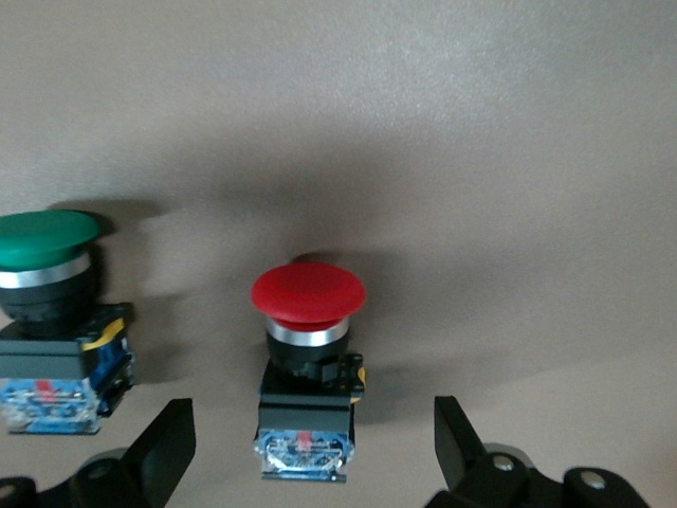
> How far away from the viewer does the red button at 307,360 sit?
0.143m.
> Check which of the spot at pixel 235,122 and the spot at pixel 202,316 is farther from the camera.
The spot at pixel 202,316.
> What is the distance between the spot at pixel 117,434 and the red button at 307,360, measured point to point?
0.110m.
